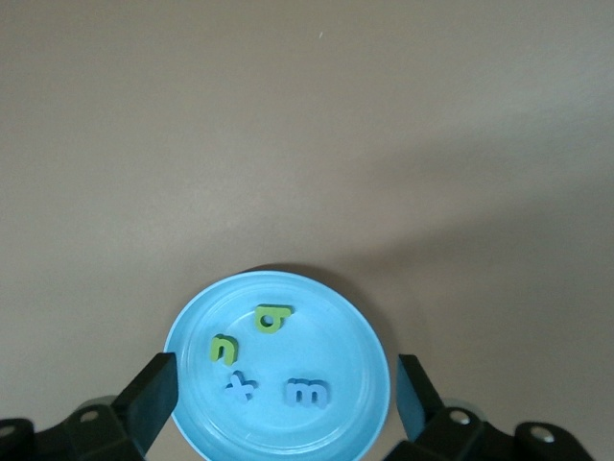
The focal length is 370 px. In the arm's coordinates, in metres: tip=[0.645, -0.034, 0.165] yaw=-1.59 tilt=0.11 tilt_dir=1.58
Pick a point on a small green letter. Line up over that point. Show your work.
Small green letter: pixel (270, 316)
Spot straight below the gripper: (317, 292)
Offset right in the picture ≈ -0.046 m
Offset up in the picture ≈ -0.026 m
Picture right, in the arm's axes = (cos(yaw), sin(yaw)) = (cos(-1.59), sin(-1.59)) = (-0.019, -1.000)
Picture up, in the arm's axes = (-sin(yaw), cos(yaw)) = (1.000, -0.019)
Move = offset right * picture right + offset up * picture up = -0.046 * (-0.019, -1.000) + (-0.026) * (1.000, -0.019) = (-0.025, 0.046) m
Goal = tip + move = (0.645, -0.034) + (-0.025, 0.046) = (0.620, 0.012) m
Distance to move = sqrt((-0.025)^2 + 0.046^2) = 0.052 m
Lined up already (within 0.02 m)? 0.052 >= 0.02, so no
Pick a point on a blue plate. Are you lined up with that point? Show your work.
Blue plate: pixel (284, 376)
Spot straight below the gripper: (317, 292)
Offset right in the picture ≈ -0.034 m
Offset up in the picture ≈ -0.084 m
Picture right, in the arm's axes = (cos(yaw), sin(yaw)) = (cos(-1.59), sin(-1.59)) = (-0.019, -1.000)
Picture up, in the arm's axes = (-sin(yaw), cos(yaw)) = (1.000, -0.019)
Move = offset right * picture right + offset up * picture up = -0.034 * (-0.019, -1.000) + (-0.084) * (1.000, -0.019) = (-0.083, 0.036) m
Goal = tip + move = (0.645, -0.034) + (-0.083, 0.036) = (0.562, 0.002) m
Distance to move = sqrt((-0.083)^2 + 0.036^2) = 0.090 m
Lined up (within 0.02 m)? 0.090 >= 0.02, so no
